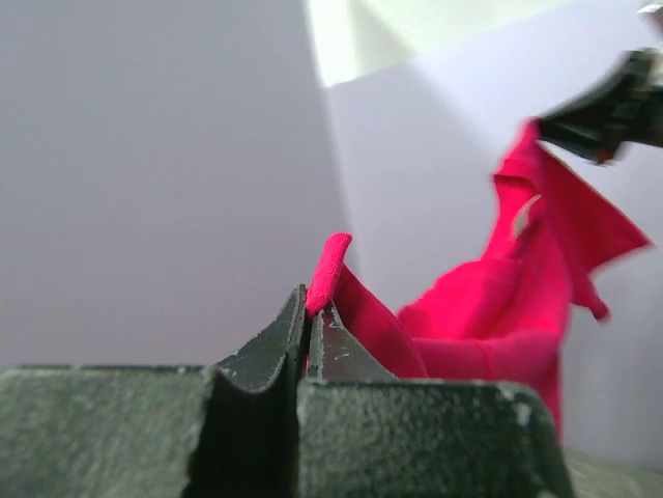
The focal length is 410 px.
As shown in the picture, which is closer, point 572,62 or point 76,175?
point 76,175

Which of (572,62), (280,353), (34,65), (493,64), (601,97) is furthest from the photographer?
(493,64)

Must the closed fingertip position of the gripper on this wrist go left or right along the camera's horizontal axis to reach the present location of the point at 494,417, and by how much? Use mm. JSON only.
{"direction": "right", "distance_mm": 19}

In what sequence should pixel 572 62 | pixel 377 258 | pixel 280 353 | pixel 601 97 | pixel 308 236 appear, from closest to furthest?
pixel 280 353
pixel 601 97
pixel 572 62
pixel 308 236
pixel 377 258

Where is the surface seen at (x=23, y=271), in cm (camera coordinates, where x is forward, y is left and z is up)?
(58.9, 45.0, -2.9)

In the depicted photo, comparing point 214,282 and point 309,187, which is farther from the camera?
point 309,187

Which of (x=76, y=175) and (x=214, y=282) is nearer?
(x=76, y=175)

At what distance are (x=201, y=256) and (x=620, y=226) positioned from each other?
67.5cm

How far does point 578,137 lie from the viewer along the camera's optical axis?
0.441m

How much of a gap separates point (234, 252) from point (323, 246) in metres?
0.266

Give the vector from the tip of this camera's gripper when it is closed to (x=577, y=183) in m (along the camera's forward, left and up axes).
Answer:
(0.301, -0.284, 0.094)

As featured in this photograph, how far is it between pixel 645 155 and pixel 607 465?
1.945ft

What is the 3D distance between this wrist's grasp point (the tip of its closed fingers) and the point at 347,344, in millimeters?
57

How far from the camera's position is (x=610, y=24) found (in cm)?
68.6

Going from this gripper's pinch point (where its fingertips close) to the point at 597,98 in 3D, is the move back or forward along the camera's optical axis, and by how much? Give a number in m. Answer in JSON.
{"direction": "forward", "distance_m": 0.257}

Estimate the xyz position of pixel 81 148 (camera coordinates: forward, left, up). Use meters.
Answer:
(0.646, 0.400, 0.165)

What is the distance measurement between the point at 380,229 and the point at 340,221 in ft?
0.379

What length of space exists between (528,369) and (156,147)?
697 millimetres

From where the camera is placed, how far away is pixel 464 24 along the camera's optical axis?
850 millimetres

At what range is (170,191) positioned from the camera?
75.3 cm

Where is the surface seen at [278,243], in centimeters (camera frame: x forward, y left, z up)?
(93.7, 11.9, 1.9)

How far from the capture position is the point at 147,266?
28.37 inches

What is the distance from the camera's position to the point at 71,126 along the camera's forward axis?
63.8cm

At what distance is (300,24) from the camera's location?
101.3 cm

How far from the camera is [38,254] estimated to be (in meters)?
0.602

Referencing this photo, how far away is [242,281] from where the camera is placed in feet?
2.845

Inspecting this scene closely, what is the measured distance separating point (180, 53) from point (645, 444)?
1.175m
